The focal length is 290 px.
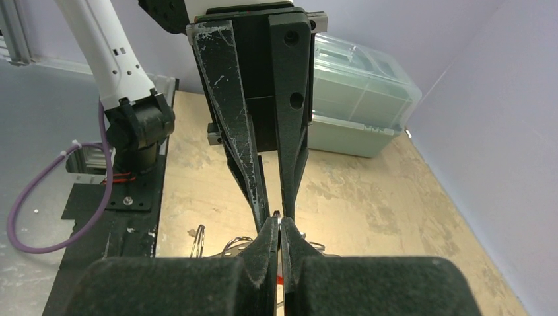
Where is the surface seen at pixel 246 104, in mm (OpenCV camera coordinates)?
(-19, -31, 170)

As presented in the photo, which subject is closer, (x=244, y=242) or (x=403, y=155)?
(x=244, y=242)

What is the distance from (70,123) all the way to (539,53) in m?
0.98

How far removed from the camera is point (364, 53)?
0.68 meters

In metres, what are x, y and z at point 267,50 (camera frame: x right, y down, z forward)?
(-0.007, -0.059, 0.160)

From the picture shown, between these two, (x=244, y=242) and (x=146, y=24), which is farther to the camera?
(x=146, y=24)

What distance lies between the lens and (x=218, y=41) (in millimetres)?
147

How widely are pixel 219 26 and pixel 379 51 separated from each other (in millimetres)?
682

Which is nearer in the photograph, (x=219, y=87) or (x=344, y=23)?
(x=219, y=87)

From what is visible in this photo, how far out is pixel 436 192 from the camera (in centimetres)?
75.2

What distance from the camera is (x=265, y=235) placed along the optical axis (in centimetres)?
11.0

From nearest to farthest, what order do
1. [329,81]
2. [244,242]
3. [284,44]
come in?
[284,44] → [244,242] → [329,81]

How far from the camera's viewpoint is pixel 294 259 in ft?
0.28

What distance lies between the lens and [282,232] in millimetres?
114

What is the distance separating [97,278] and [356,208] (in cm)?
62.1

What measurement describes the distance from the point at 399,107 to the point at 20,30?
79.3cm

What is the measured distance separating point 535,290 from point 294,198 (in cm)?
71.4

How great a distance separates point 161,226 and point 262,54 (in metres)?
0.38

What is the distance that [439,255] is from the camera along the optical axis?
598 mm

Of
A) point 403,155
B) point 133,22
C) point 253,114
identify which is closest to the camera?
point 253,114

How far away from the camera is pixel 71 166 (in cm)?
47.2

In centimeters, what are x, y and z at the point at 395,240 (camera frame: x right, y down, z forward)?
(24.1, 17.2, 58.6)

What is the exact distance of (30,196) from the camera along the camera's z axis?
42.0 cm
